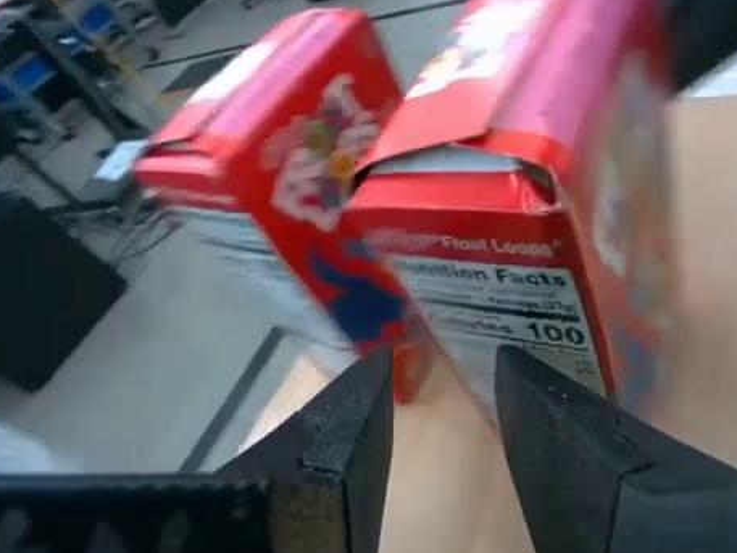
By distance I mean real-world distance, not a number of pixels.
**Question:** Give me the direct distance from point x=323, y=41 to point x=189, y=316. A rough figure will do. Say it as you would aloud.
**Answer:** two hundred three centimetres

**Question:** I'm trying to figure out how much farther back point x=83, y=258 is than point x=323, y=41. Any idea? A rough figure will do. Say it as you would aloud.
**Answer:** two hundred nine centimetres

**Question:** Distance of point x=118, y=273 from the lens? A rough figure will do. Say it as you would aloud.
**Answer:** two hundred fifty-one centimetres

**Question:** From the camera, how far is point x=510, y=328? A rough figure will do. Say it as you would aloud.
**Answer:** ten centimetres

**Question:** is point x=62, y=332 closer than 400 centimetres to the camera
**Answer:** yes

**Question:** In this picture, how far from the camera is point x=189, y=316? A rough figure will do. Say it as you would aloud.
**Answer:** two hundred five centimetres

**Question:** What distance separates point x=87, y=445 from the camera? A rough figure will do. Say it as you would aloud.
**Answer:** one hundred eighty-two centimetres

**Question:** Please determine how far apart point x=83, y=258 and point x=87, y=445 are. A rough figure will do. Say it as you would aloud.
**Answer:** eighty-one centimetres

